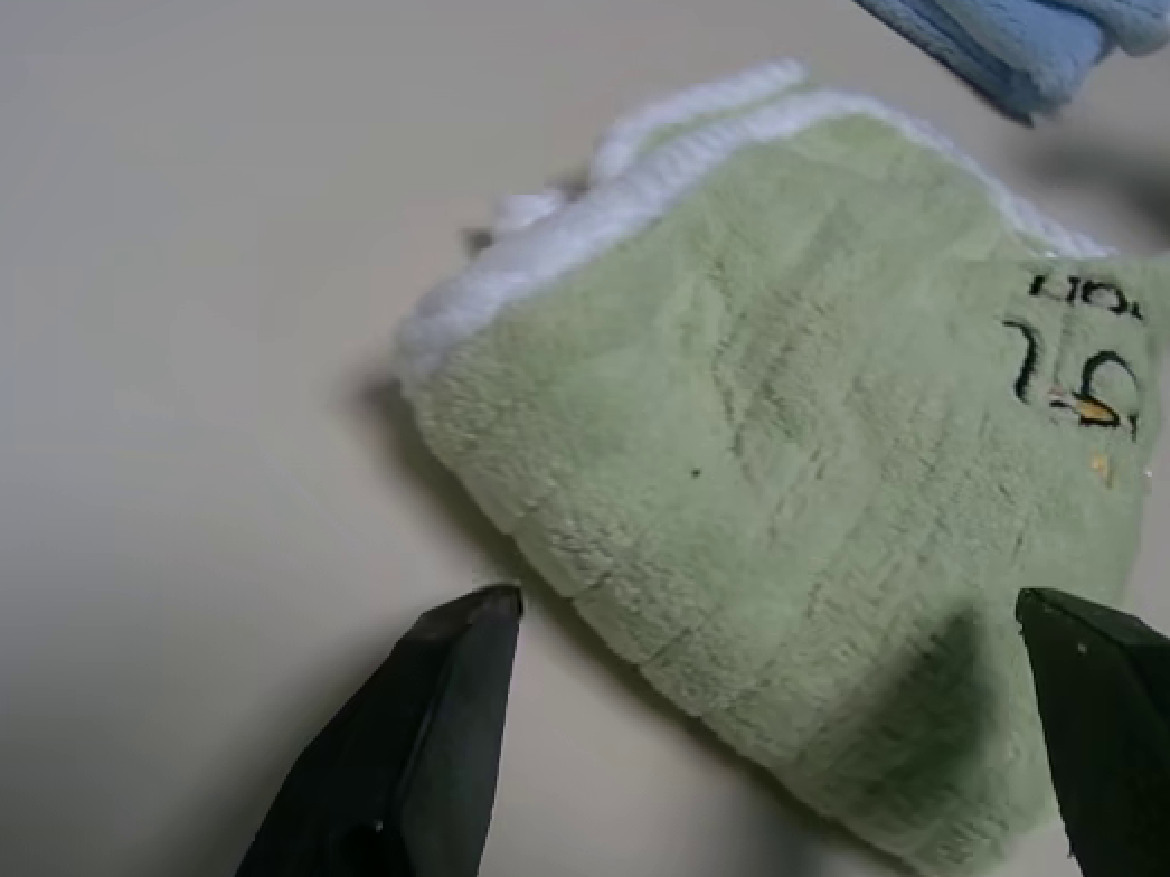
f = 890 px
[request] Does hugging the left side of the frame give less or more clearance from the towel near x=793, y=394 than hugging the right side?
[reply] more
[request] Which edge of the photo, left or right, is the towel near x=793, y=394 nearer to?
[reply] right
